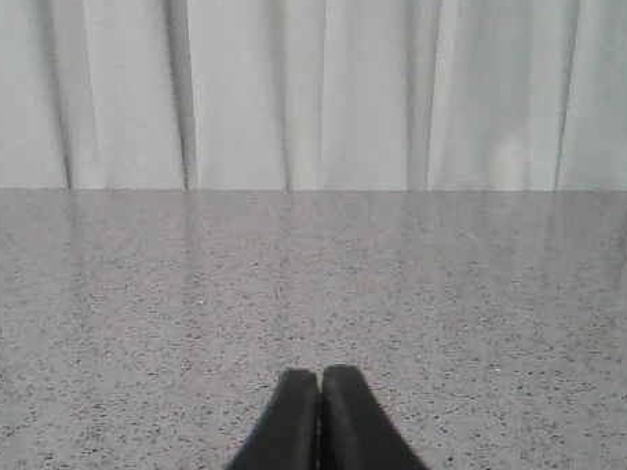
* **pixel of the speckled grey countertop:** 513,354
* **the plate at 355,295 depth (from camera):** not visible
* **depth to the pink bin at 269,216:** can't see any pink bin
